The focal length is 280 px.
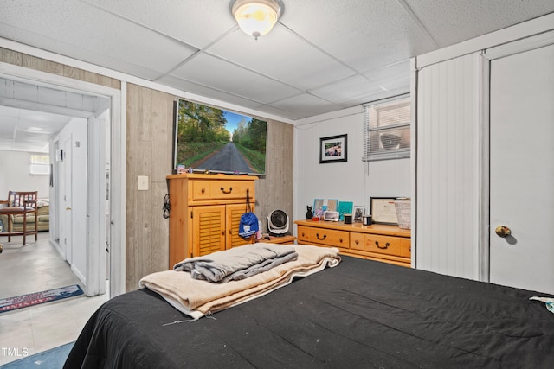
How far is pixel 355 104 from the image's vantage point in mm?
3701

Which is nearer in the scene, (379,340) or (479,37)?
(379,340)

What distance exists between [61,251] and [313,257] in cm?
532

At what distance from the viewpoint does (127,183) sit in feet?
8.87

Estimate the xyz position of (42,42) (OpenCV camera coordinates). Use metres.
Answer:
(-1.78, -1.08, 2.12)

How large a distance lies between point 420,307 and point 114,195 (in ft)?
8.58

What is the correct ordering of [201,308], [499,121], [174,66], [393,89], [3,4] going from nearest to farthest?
[201,308]
[3,4]
[499,121]
[174,66]
[393,89]

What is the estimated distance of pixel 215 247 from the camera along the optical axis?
2947 millimetres

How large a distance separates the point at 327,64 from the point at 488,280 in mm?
2149

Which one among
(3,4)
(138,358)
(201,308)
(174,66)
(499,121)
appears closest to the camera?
(138,358)

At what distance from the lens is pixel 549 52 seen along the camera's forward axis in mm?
1845

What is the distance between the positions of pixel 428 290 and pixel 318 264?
56cm

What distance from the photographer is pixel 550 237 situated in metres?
1.83

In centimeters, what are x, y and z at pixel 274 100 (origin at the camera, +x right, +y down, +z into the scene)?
(-3, -106, 351)

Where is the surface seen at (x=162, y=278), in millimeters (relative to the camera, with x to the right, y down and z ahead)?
(-510, 419, 1240)

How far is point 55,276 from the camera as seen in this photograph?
3.89 metres

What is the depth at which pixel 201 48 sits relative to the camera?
2227mm

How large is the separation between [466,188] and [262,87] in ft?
7.08

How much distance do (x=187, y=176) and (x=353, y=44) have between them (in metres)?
1.88

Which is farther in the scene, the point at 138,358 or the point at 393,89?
the point at 393,89

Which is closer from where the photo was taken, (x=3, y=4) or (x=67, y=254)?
(x=3, y=4)

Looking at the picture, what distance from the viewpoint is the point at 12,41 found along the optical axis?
6.91ft

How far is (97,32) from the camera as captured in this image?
197 cm
